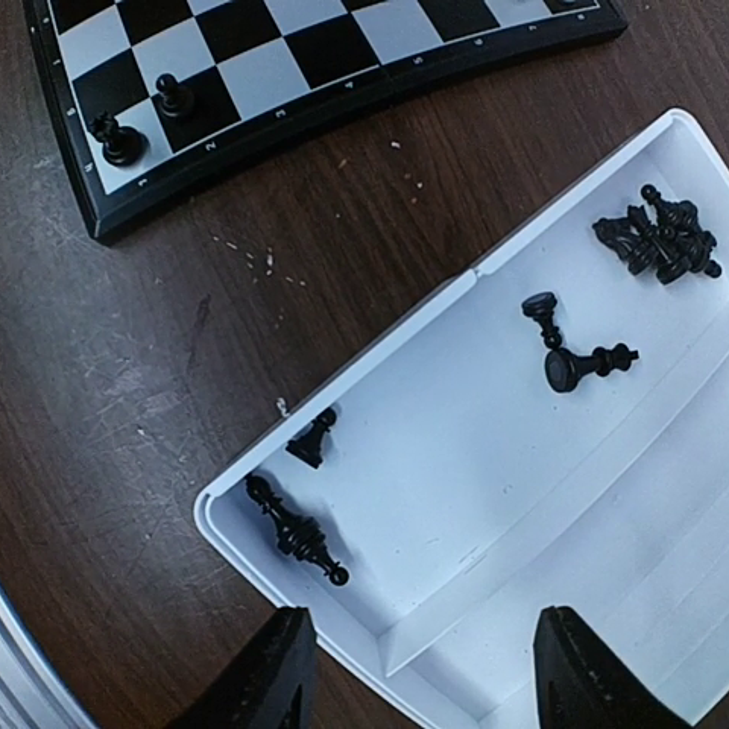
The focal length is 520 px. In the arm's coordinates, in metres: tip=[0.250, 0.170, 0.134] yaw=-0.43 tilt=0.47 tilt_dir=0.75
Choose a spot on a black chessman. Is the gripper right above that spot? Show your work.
Black chessman: at (302, 539)
Spot straight below the gripper: (370, 497)
Offset right in the image ~ -0.029 m
Offset up in the image ~ -0.012 m
Image right, in the arm's axes = (cos(yaw), sin(yaw)) = (cos(-0.43), sin(-0.43)) = (0.909, -0.417)
Image up, in the arm's axes = (-sin(yaw), cos(yaw)) = (0.417, 0.909)
Move = offset right * image right + offset up * image up = -0.029 * (0.909, -0.417) + (-0.012) * (0.417, 0.909) = (-0.031, 0.001) m
New position = tip + move = (0.250, 0.170) + (-0.031, 0.001) = (0.219, 0.171) m
Distance to move = sqrt((-0.031)**2 + 0.001**2) = 0.031 m
Lined up (within 0.02 m)? 0.031 >= 0.02, so no
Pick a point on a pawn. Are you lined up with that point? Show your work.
Pawn: at (312, 447)
Spot straight below the gripper: (370, 497)
Offset right in the image ~ -0.023 m
Offset up in the image ~ 0.024 m
Image right, in the arm's axes = (cos(yaw), sin(yaw)) = (cos(-0.43), sin(-0.43)) = (0.909, -0.417)
Image up, in the arm's axes = (-sin(yaw), cos(yaw)) = (0.417, 0.909)
Move = offset right * image right + offset up * image up = -0.023 * (0.909, -0.417) + 0.024 * (0.417, 0.909) = (-0.011, 0.031) m
New position = tip + move = (0.250, 0.170) + (-0.011, 0.031) = (0.239, 0.201) m
Distance to move = sqrt((-0.011)**2 + 0.031**2) = 0.033 m
Lined up (within 0.02 m)? 0.033 >= 0.02, so no
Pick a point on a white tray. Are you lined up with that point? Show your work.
White tray: at (676, 500)
Spot straight below the gripper: (370, 497)
Offset right in the image ~ 0.157 m
Offset up in the image ~ -0.018 m
Image right, in the arm's axes = (cos(yaw), sin(yaw)) = (cos(-0.43), sin(-0.43)) = (0.909, -0.417)
Image up, in the arm's axes = (-sin(yaw), cos(yaw)) = (0.417, 0.909)
Move = offset right * image right + offset up * image up = 0.157 * (0.909, -0.417) + (-0.018) * (0.417, 0.909) = (0.135, -0.082) m
New position = tip + move = (0.250, 0.170) + (0.135, -0.082) = (0.385, 0.088) m
Distance to move = sqrt(0.135**2 + (-0.082)**2) = 0.158 m
Lined up (within 0.02 m)? 0.158 >= 0.02, so no
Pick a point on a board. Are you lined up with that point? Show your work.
Board: at (275, 69)
Spot straight below the gripper: (370, 497)
Offset right in the image ~ -0.040 m
Offset up in the image ~ 0.182 m
Image right, in the arm's axes = (cos(yaw), sin(yaw)) = (cos(-0.43), sin(-0.43)) = (0.909, -0.417)
Image up, in the arm's axes = (-sin(yaw), cos(yaw)) = (0.417, 0.909)
Move = offset right * image right + offset up * image up = -0.040 * (0.909, -0.417) + 0.182 * (0.417, 0.909) = (0.040, 0.182) m
New position = tip + move = (0.250, 0.170) + (0.040, 0.182) = (0.290, 0.352) m
Distance to move = sqrt(0.040**2 + 0.182**2) = 0.186 m
Lined up (within 0.02 m)? 0.186 >= 0.02, so no
